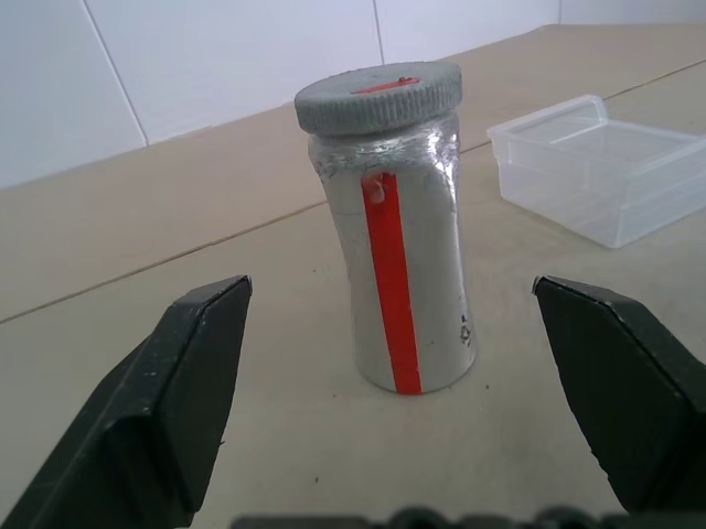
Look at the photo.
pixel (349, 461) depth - 14.4 cm
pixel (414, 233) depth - 13.6 cm
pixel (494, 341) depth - 17.9 cm
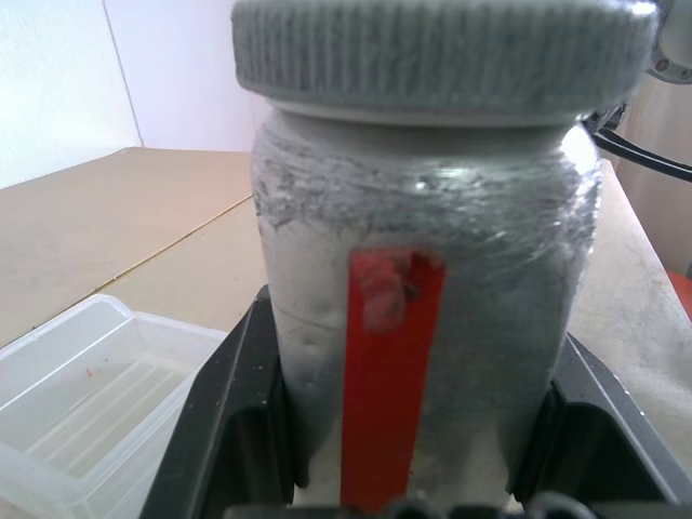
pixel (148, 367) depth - 23.9 cm
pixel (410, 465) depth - 6.1 cm
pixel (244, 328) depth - 7.3 cm
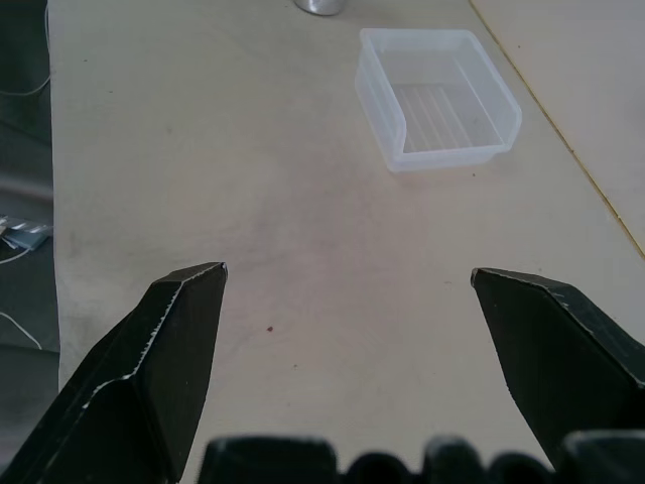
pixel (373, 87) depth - 29.5 cm
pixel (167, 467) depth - 6.7 cm
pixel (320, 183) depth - 27.3 cm
